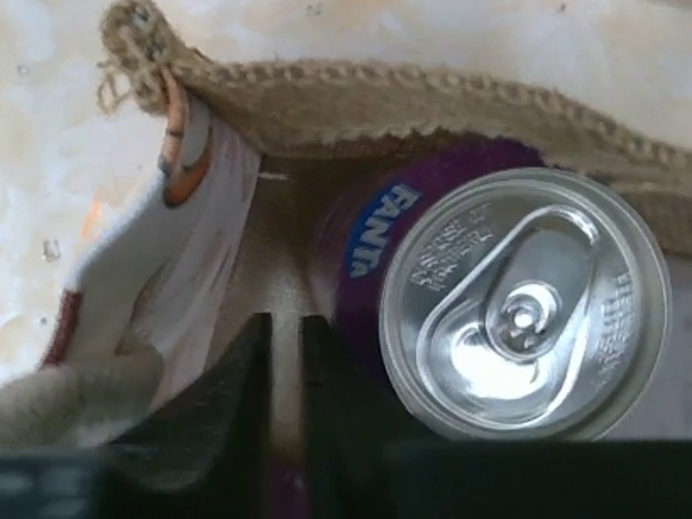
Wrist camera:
Between the surface at [208, 382] and the surface at [105, 207], the greater distance from the camera belongs to the surface at [105, 207].
When the surface at [347, 364] and the surface at [66, 497] are compared by camera distance, the farther is the surface at [347, 364].
The distance from the camera to the surface at [80, 39] comes out to 215 millimeters.
The surface at [173, 9] has a depth from the camera of 218 millimeters.
The surface at [12, 16] sits 212 millimeters from the camera.
